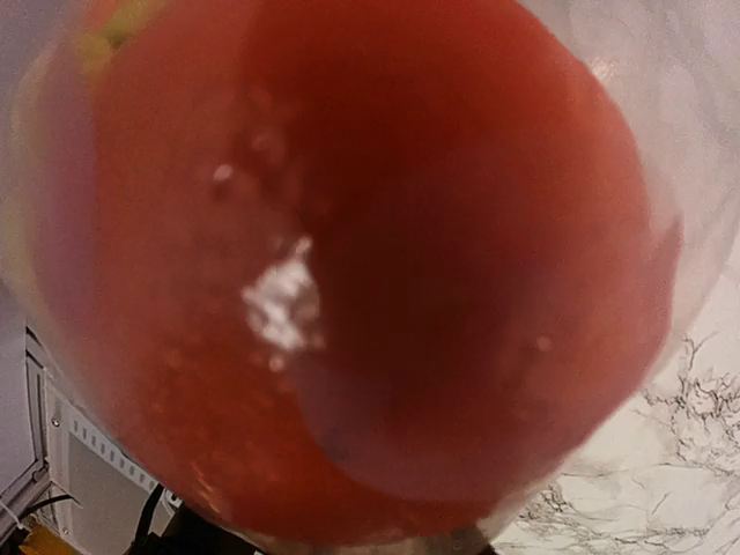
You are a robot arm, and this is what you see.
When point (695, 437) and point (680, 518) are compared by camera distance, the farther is point (680, 518).
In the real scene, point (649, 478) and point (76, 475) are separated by 532 mm, point to point.
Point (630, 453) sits 200 mm from the camera.
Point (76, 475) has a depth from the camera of 302 mm.
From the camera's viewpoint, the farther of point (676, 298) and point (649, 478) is point (649, 478).
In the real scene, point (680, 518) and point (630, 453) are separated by 132 mm, point to point.
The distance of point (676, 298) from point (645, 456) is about 115 mm.
